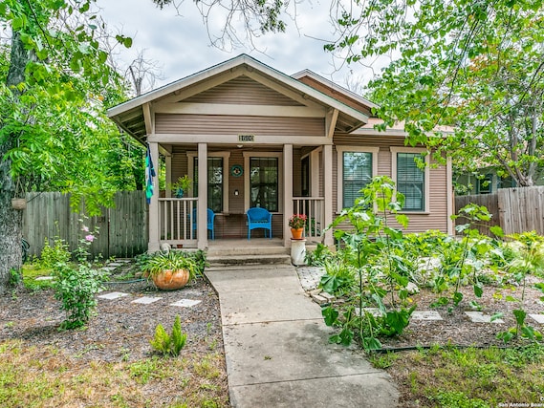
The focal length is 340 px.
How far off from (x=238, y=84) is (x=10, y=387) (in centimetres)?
623

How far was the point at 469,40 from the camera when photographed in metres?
3.49

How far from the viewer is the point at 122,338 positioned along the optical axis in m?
3.47

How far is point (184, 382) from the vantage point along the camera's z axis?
8.43 feet

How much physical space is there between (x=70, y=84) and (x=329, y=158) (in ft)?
18.5

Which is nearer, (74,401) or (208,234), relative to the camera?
(74,401)

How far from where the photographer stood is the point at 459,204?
13.9m

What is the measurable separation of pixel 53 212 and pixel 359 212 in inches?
308

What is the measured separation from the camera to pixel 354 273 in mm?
4293

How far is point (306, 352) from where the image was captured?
3.07 metres

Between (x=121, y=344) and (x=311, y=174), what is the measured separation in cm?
635

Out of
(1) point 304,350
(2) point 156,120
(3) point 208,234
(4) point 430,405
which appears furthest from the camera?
(3) point 208,234

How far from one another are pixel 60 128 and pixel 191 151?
389 centimetres

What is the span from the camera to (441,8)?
3501 millimetres

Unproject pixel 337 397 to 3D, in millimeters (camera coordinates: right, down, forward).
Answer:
(455, 1336, 2321)

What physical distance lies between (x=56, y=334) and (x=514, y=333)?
455cm

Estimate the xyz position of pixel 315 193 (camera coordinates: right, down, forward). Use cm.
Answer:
(111, -27, 852)

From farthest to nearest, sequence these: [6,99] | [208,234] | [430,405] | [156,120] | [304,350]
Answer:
[208,234] > [156,120] > [6,99] > [304,350] > [430,405]

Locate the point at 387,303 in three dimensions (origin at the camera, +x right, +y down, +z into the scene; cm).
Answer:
(153, 132, 446)

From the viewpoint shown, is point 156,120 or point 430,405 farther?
point 156,120

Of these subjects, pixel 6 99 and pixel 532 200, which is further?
pixel 532 200

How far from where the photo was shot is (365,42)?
3.82 m

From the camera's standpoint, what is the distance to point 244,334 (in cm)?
351
